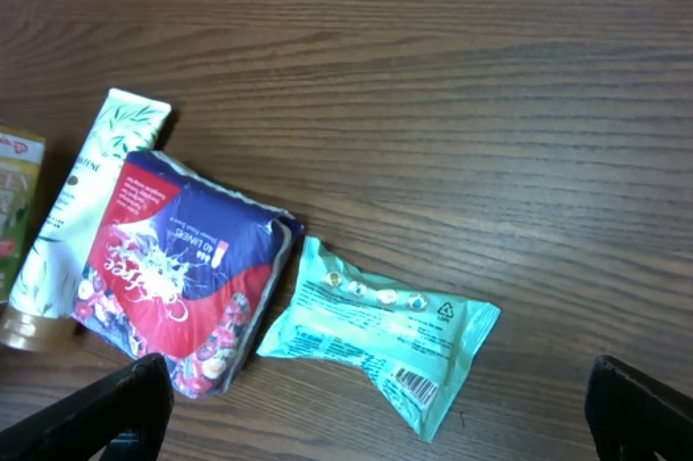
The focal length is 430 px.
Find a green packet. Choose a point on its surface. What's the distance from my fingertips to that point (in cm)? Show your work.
Where the fingertips would meet: at (375, 378), depth ≈ 9.5 cm
Green packet: at (361, 321), depth ≈ 25.5 cm
Ahead = object depth - fingertip depth = 25.5 - 9.5 = 16.0 cm
Right of the fingertips ≈ -0.9 cm
Down from the fingertips ≈ 2.5 cm
Distance = √(ahead² + right² + down²) = √(16.0² + (-0.9)² + 2.5²) = 16.2 cm
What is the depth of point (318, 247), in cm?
27.6
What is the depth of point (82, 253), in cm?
32.7
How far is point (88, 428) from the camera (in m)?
0.069
